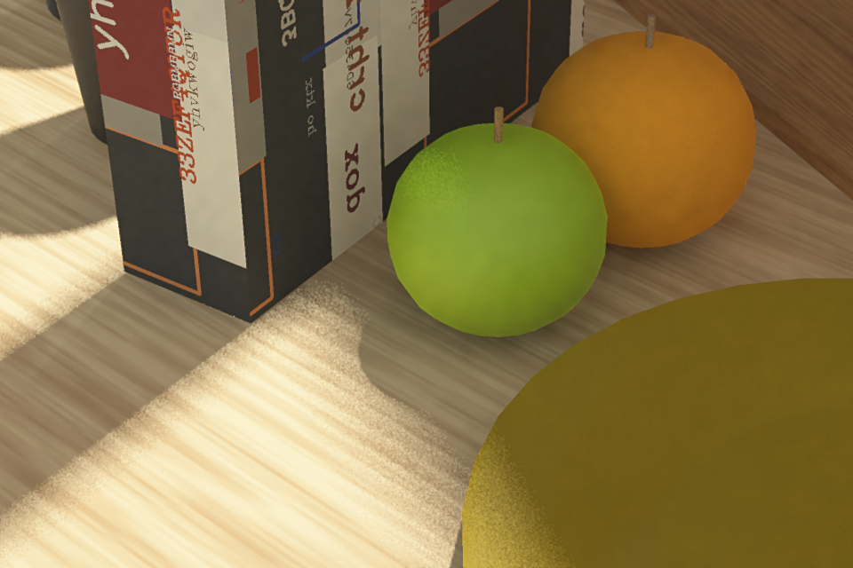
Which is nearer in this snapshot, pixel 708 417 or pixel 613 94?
pixel 708 417

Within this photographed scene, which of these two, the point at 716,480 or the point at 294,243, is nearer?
the point at 716,480

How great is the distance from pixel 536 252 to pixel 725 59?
19.5 centimetres

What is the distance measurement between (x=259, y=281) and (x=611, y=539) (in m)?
0.14

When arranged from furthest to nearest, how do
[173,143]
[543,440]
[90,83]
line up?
[90,83] > [173,143] > [543,440]

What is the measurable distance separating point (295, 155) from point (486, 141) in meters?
0.06

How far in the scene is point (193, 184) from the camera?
49.1 centimetres

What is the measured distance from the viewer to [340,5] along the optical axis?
0.49 metres

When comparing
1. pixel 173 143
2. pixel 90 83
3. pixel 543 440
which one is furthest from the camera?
pixel 90 83

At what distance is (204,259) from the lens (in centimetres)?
50.5

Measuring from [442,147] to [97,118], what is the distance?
16.2cm

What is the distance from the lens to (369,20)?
0.51 m

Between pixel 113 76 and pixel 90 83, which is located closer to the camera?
pixel 113 76

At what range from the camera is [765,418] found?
0.46 m

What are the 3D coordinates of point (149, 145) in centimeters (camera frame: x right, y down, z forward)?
(-8.0, -4.0, 49.4)

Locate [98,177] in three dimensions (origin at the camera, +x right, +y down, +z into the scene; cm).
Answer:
(-11.1, -3.6, 57.9)

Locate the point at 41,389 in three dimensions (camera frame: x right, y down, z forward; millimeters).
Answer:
(-108, 30, 483)

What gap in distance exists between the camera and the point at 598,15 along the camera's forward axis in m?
0.68

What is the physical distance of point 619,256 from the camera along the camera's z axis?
536 mm

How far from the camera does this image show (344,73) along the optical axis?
50.6 centimetres

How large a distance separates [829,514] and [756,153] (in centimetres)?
18.8

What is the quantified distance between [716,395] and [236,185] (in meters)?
0.14

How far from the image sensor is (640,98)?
0.50 metres
